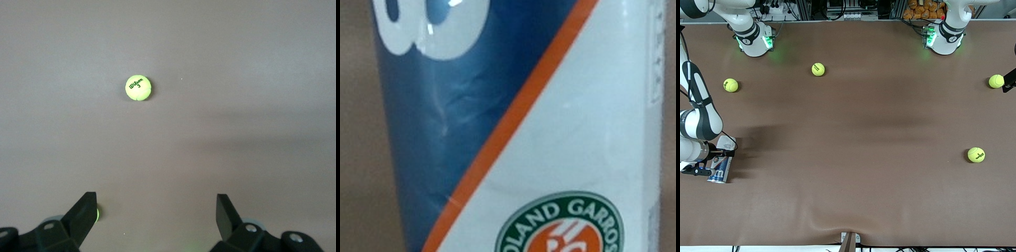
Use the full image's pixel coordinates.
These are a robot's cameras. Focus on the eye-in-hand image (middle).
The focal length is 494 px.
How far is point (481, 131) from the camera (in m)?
0.098
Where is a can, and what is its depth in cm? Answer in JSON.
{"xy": [516, 90], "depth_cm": 9.5}
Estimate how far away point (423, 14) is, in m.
0.095
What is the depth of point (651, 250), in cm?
12.0
